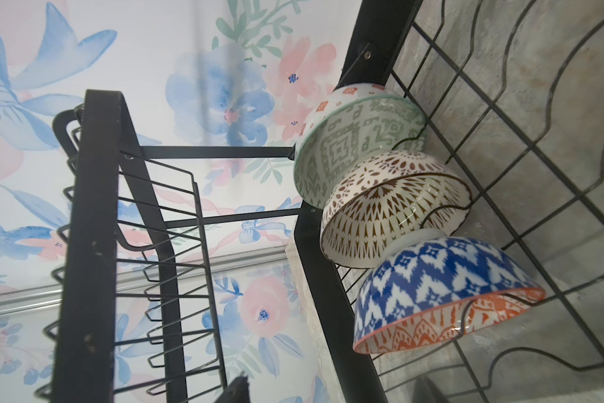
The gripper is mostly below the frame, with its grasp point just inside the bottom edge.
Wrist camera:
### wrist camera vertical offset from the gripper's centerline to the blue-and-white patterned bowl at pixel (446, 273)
1.3 centimeters up

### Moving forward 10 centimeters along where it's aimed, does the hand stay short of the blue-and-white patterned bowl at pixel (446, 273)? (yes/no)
no

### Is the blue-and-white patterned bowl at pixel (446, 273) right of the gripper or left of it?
right

